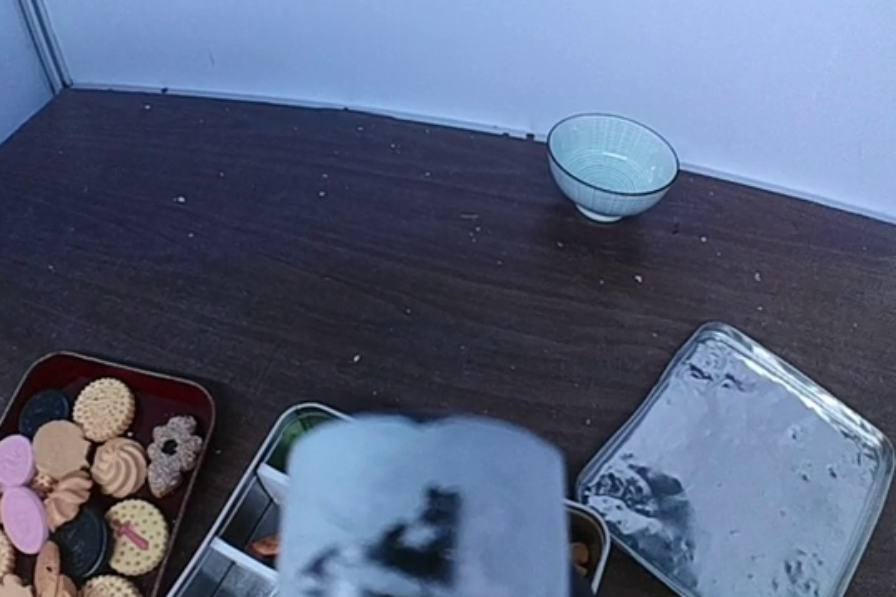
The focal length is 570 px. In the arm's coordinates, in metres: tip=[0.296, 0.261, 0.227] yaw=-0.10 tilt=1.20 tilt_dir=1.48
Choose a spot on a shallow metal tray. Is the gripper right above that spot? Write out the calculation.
Shallow metal tray: at (743, 483)
Spot straight below the gripper: (434, 560)
Offset right in the image ≈ 0.191 m
Offset up in the image ≈ 0.086 m
Image right, in the arm's axes = (cos(yaw), sin(yaw)) = (cos(-0.10), sin(-0.10)) = (0.995, -0.100)
Image up, in the arm's axes = (-sin(yaw), cos(yaw)) = (0.100, 0.995)
Move = offset right × image right + offset up × image up = 0.191 × (0.995, -0.100) + 0.086 × (0.100, 0.995) = (0.199, 0.066) m
Target = tip + move = (0.296, 0.261) + (0.199, 0.066) = (0.495, 0.327) m
Distance to move = √(0.199² + 0.066²) = 0.210 m
Lined up (within 0.02 m)? 0.210 ≥ 0.02, so no
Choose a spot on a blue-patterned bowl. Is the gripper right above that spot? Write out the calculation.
Blue-patterned bowl: at (614, 167)
Spot straight below the gripper: (434, 560)
Offset right in the image ≈ 0.159 m
Offset up in the image ≈ 0.372 m
Image right, in the arm's axes = (cos(yaw), sin(yaw)) = (cos(-0.10), sin(-0.10)) = (0.995, -0.100)
Image up, in the arm's axes = (-sin(yaw), cos(yaw)) = (0.100, 0.995)
Move = offset right × image right + offset up × image up = 0.159 × (0.995, -0.100) + 0.372 × (0.100, 0.995) = (0.195, 0.354) m
Target = tip + move = (0.296, 0.261) + (0.195, 0.354) = (0.491, 0.615) m
Distance to move = √(0.195² + 0.354²) = 0.404 m
Lined up (within 0.02 m)? 0.404 ≥ 0.02, so no
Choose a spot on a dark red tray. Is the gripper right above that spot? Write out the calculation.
Dark red tray: at (163, 396)
Spot straight below the gripper: (434, 560)
Offset right in the image ≈ -0.188 m
Offset up in the image ≈ 0.153 m
Image right, in the arm's axes = (cos(yaw), sin(yaw)) = (cos(-0.10), sin(-0.10)) = (0.995, -0.100)
Image up, in the arm's axes = (-sin(yaw), cos(yaw)) = (0.100, 0.995)
Move = offset right × image right + offset up × image up = -0.188 × (0.995, -0.100) + 0.153 × (0.100, 0.995) = (-0.172, 0.171) m
Target = tip + move = (0.296, 0.261) + (-0.172, 0.171) = (0.124, 0.432) m
Distance to move = √((-0.172)² + 0.171²) = 0.243 m
Lined up (within 0.02 m)? 0.243 ≥ 0.02, so no
